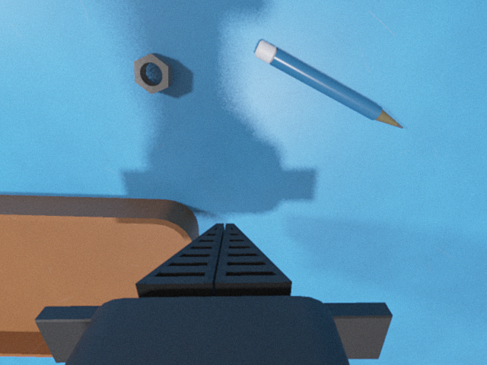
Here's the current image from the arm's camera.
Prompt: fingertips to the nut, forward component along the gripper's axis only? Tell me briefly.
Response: About 24 millimeters, forward only.

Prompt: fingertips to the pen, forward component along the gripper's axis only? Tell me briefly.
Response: About 21 millimeters, forward only.

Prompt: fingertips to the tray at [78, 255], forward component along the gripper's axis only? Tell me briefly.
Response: About 32 millimeters, forward only.

